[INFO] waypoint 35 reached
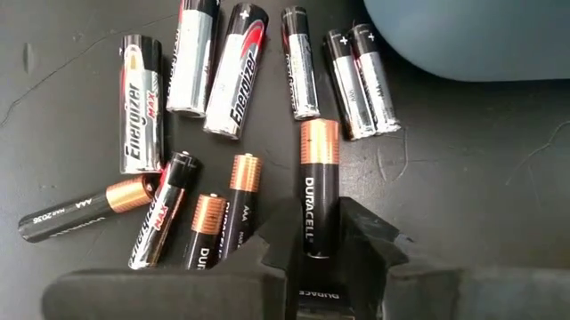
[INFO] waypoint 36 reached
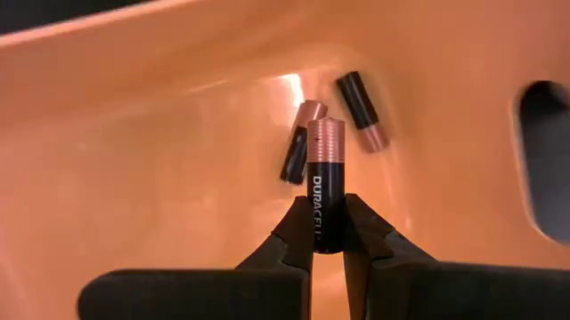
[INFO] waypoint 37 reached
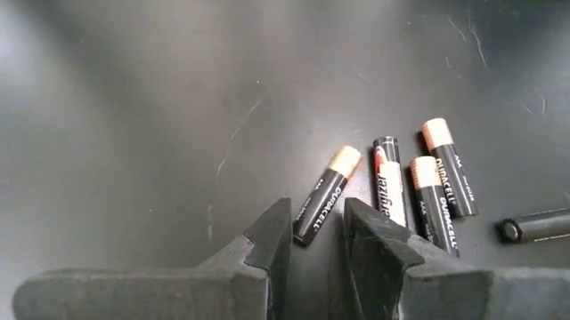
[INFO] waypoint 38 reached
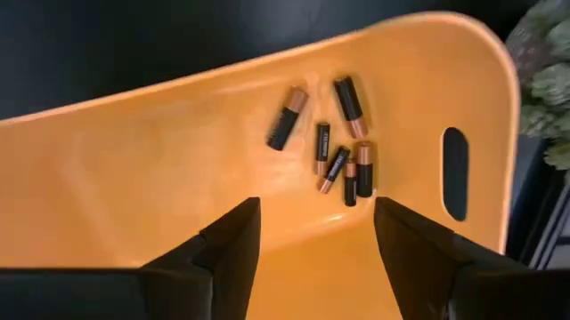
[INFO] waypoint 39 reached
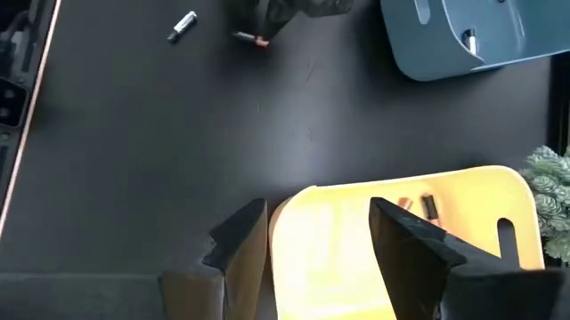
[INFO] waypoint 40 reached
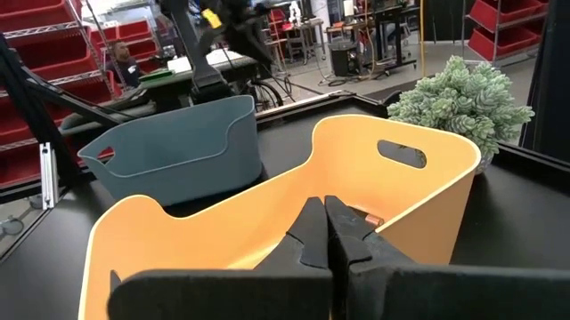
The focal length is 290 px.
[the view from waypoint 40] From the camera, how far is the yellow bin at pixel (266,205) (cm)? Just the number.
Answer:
32.0
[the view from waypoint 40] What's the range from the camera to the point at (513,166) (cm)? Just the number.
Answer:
36.8
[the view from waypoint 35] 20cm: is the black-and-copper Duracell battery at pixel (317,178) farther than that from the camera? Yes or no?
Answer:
No
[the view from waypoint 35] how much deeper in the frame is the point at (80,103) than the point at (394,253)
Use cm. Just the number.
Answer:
4.4
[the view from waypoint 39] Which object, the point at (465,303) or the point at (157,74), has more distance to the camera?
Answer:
point at (157,74)
